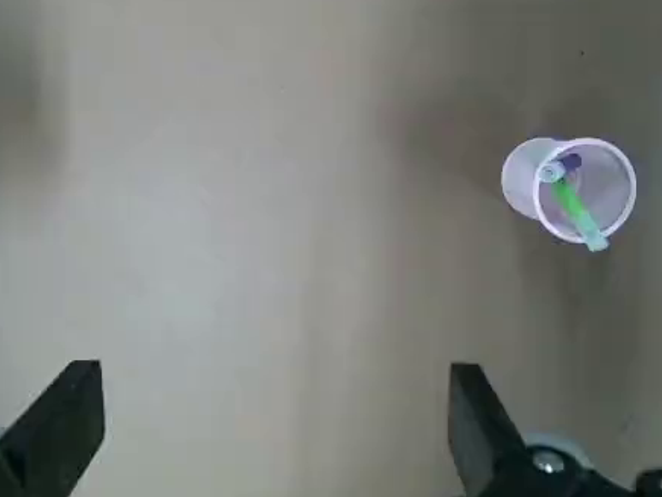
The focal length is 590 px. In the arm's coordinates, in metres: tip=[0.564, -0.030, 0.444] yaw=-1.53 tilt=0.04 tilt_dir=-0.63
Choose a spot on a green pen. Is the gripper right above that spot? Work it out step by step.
Green pen: pixel (577, 210)
Where the gripper would land: (300, 187)
Offset right in the picture ≈ 0.242 m
Offset up in the picture ≈ -0.011 m
Picture right, in the arm's axes = (cos(yaw), sin(yaw)) = (cos(-1.53), sin(-1.53)) = (0.041, -0.999)
Picture up, in the arm's axes = (-sin(yaw), cos(yaw)) = (0.999, 0.041)
Move = offset right × picture right + offset up × picture up = 0.242 × (0.041, -0.999) + (-0.011) × (0.999, 0.041) = (-0.001, -0.242) m
Target = tip + move = (0.564, -0.030) + (-0.001, -0.242) = (0.563, -0.272) m
Length of the move = √((-0.001)² + (-0.242)²) = 0.242 m
Lined up (within 0.02 m)? 0.242 ≥ 0.02, so no
